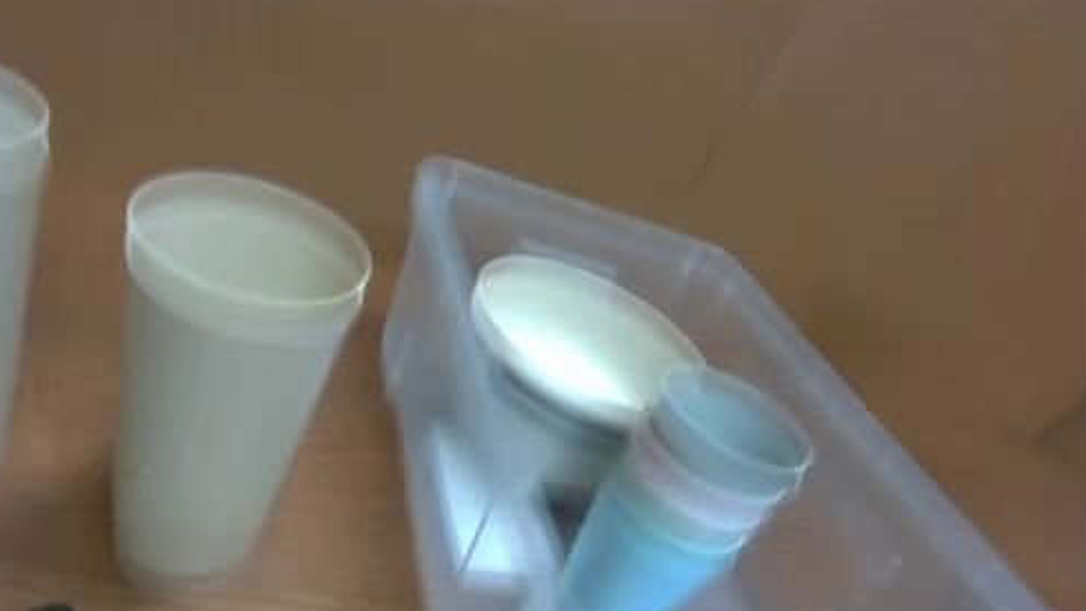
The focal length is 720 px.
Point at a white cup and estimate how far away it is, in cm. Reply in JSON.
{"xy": [249, 263], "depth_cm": 30.9}
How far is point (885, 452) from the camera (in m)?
0.43
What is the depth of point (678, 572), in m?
0.35
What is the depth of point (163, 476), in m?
0.29
